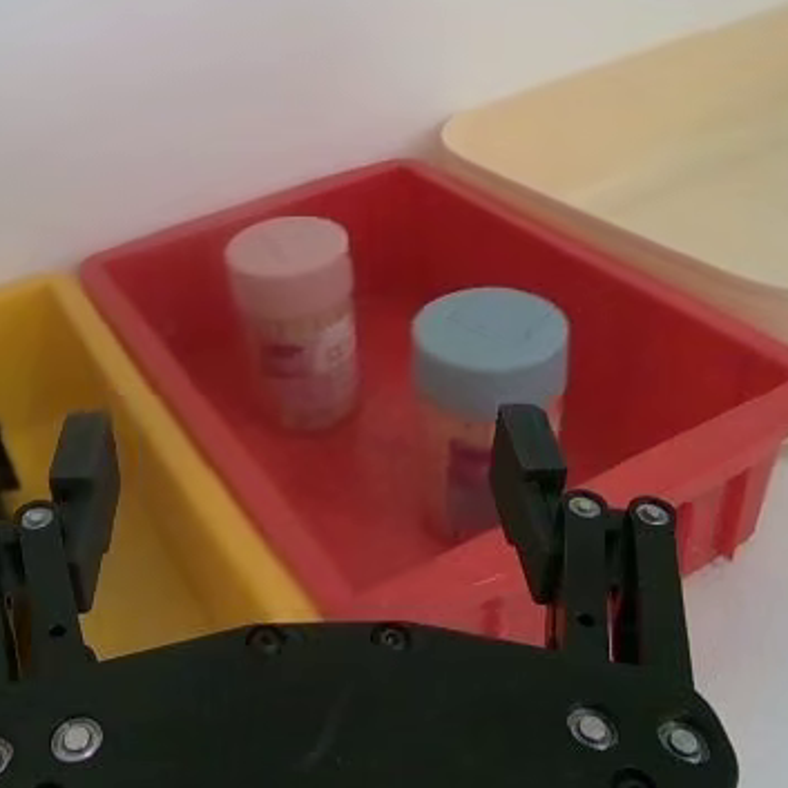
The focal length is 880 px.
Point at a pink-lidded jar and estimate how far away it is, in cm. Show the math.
Position in the image: (289, 264)
Edge pixels: (286, 217), (299, 428)
Apparent size = √((299 − 286)² + (428 − 217)²) = 211 px
Real size ≈ 9.2 cm
Depth = focal length × real size / apparent size = 880 × 9.2 / 211 = 38.4 cm
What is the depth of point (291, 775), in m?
0.112
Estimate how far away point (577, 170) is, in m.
0.549
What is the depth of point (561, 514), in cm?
15.6
